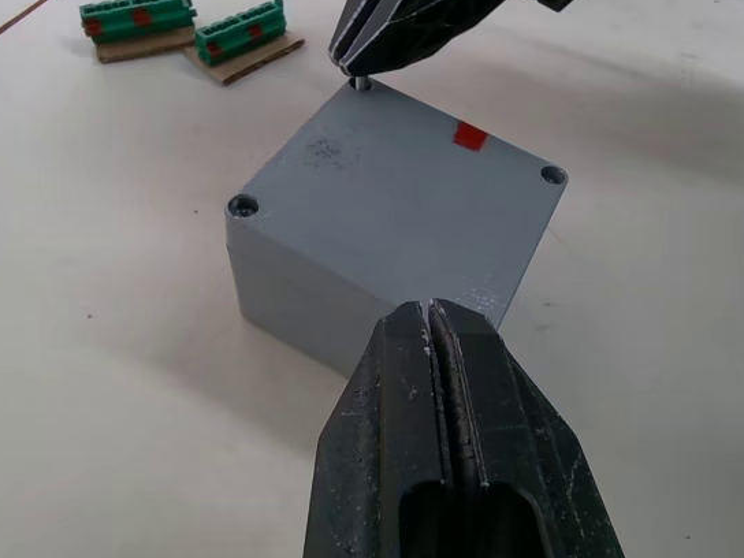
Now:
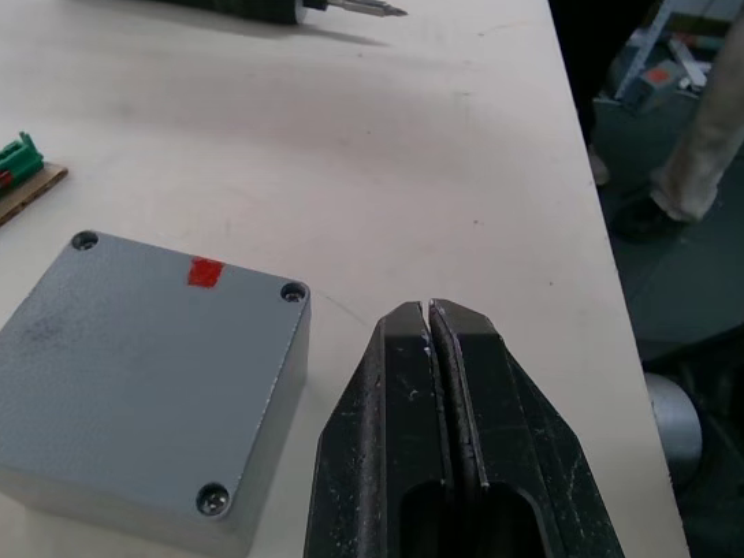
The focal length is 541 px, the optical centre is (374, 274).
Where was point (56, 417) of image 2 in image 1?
[335, 223]
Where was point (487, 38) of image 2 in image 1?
[723, 7]
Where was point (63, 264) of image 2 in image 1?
[342, 99]
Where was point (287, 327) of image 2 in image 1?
[547, 206]
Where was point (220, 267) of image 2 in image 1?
[484, 136]
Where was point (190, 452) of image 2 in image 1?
[453, 284]
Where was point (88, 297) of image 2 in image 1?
[364, 131]
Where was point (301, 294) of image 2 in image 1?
[559, 180]
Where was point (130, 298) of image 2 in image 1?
[401, 142]
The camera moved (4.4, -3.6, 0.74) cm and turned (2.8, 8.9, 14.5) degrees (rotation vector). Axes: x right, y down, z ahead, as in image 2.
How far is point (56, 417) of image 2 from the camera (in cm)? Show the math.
Match in image 1: (335, 223)
Lens distortion: small
With the camera's turn undone = (335, 223) rotated by (-2.8, -8.9, -14.5) degrees = (241, 271)
Disparity in x = 241 - 56 = 185 px
Pixels from centre = 241 - 374 = -133 px
Depth = (focal length * move right - pixels from centre * move ahead) / disparity = (541 * 4.4 - (-133) * 0.74) / 185 = (2380.4 - (-98.42)) / 185 = 2478.82 / 185 = 13.4 cm
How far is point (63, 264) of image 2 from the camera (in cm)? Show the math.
Match in image 1: (342, 99)
Lens distortion: small
With the camera's turn undone = (342, 99) rotated by (-2.8, -8.9, -14.5) degrees = (218, 148)
Disparity in x = 218 - 63 = 155 px
Pixels from centre = 218 - 374 = -156 px
Depth = (focal length * move right - pixels from centre * move ahead) / disparity = (541 * 4.4 - (-156) * 0.74) / 155 = (2380.4 - (-115.44)) / 155 = 2495.84 / 155 = 16.1 cm
